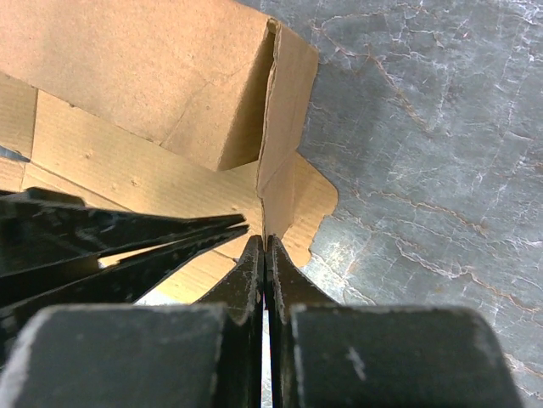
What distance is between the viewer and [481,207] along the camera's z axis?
175 millimetres

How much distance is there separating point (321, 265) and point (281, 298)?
133mm

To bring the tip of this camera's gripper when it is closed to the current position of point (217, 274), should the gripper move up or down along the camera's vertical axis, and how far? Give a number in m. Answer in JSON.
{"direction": "down", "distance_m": 0.031}

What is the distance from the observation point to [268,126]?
0.11m

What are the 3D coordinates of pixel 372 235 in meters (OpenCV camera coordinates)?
(0.061, 0.018, 0.195)

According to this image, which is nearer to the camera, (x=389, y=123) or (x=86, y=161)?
(x=389, y=123)

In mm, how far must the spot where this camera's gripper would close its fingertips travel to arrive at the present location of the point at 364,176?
76

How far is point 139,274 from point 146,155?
116 millimetres

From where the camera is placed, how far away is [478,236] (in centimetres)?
17.9

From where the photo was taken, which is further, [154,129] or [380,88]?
[380,88]

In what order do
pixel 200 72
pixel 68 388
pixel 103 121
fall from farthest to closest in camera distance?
pixel 103 121 > pixel 200 72 > pixel 68 388

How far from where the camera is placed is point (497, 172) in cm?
16.8

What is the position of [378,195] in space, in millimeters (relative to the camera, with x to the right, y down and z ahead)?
(62, -5, 188)

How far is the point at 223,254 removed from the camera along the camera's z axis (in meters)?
0.23

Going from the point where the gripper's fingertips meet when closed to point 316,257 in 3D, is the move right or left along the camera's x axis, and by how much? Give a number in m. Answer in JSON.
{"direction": "right", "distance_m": 0.031}

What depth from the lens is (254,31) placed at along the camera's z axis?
9.8 centimetres

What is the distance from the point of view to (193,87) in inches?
4.22

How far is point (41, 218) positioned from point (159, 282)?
0.05m

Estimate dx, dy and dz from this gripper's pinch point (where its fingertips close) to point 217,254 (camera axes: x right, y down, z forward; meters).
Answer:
(-0.033, 0.016, 0.076)

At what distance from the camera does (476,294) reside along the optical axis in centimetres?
18.7

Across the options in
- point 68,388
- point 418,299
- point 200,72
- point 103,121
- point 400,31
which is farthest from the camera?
point 103,121

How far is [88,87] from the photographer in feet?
0.37

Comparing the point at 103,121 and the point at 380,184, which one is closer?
the point at 380,184

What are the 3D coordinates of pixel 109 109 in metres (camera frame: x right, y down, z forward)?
(-0.055, -0.033, 0.114)

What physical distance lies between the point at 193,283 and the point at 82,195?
0.345ft

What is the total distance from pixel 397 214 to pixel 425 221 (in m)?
0.01

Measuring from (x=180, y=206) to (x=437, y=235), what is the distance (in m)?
0.16
